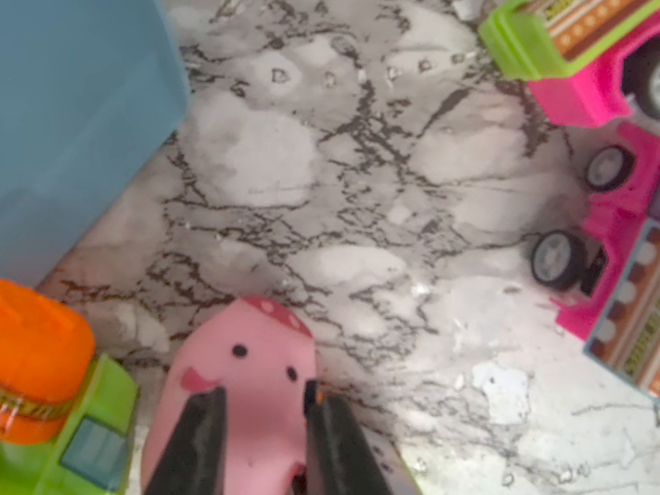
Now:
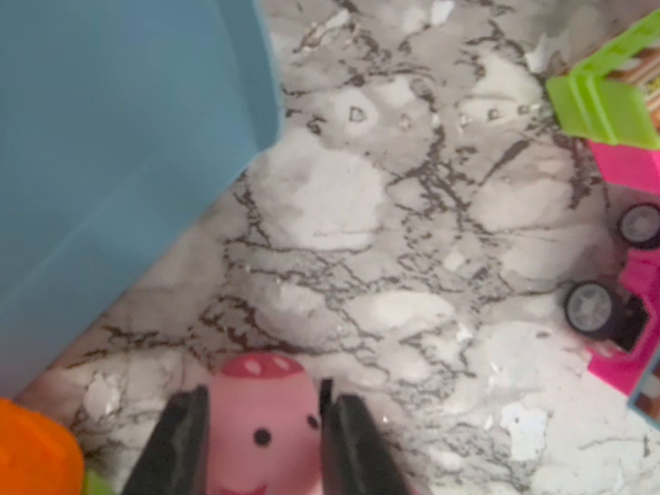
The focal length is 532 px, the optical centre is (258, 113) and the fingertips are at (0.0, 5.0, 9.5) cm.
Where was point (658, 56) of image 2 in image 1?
out of view
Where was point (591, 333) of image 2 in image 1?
[554, 283]
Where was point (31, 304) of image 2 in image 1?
out of view
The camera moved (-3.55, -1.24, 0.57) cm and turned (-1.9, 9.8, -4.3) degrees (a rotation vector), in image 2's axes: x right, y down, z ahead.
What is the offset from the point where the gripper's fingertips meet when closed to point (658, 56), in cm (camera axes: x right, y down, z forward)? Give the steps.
Match in image 1: out of view, so can't triangulate
Estimated depth: about 10.4 cm
Right of the camera = (x - centre x) * depth / focal length = (658 - 258) * 10.4 / 532 = 7.8 cm
Down from the camera = (y - centre y) * depth / focal length = (56 - 113) * 10.4 / 532 = -1.1 cm
Offset = (right, down, depth) - fingertips = (7.8, -1.1, 10.4) - (0.0, 5.0, 9.5) = (7.8, -6.1, 0.9) cm
If I closed now, would that point be between the fingertips? no
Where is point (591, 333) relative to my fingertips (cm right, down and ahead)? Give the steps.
Match in image 1: (554, 283)
Lens distortion: small
Without the rotation = (554, 283) rotated by (1.9, -9.8, 4.3) degrees = (431, 269)
Disparity in x = 431 - 591 = -160 px
Pixels from centre = 431 - 258 = 173 px
Depth = (focal length * move right - pixels from centre * move ahead) / disparity = (532 * (-3.55) - 173 * 0.57) / (-160) = (-1888.6 - 98.61) / (-160) = -1987.21 / (-160) = 12.4 cm
Right of the camera: about 7.8 cm
Down from the camera: about 4.8 cm
Offset = (right, down, depth) - fingertips = (7.8, 4.8, 12.4) - (0.0, 5.0, 9.5) = (7.8, -0.2, 2.9) cm
If I closed now, would that point be between the fingertips? no
